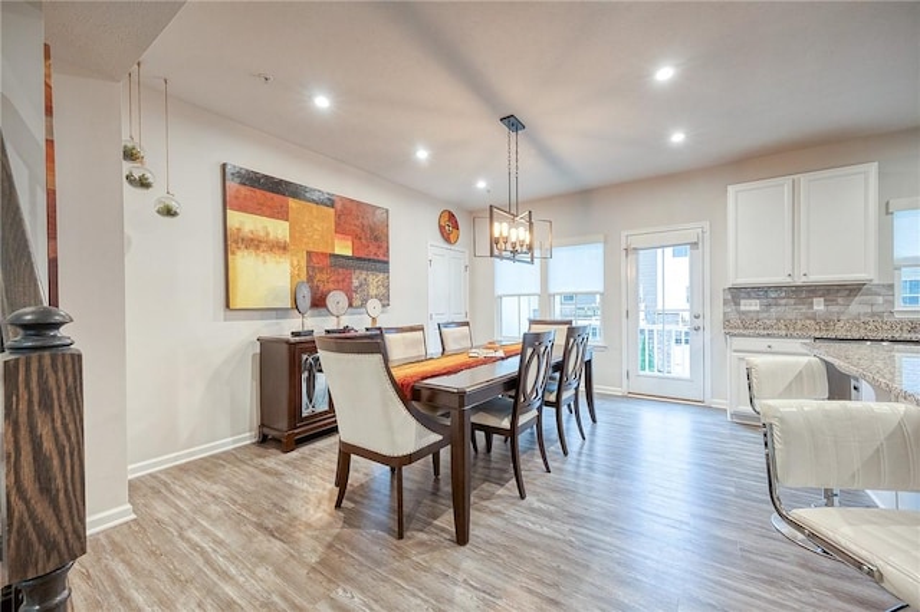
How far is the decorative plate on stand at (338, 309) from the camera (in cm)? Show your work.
Edge pixels: (327, 295), (342, 326)
Real size ~ 35.1 cm
Apparent size = sqrt((342 - 327)**2 + (326 - 295)**2) = 34 px
Focal length ~ 390 px
Depth = focal length * real size / apparent size = 390 * 35.1 / 34 = 402.6 cm
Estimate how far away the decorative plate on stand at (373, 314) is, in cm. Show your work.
Edge pixels: (370, 298), (379, 326)
Real size ~ 32.5 cm
Apparent size = sqrt((379 - 370)**2 + (326 - 298)**2) = 29 px
Depth = focal length * real size / apparent size = 390 * 32.5 / 29 = 437.1 cm
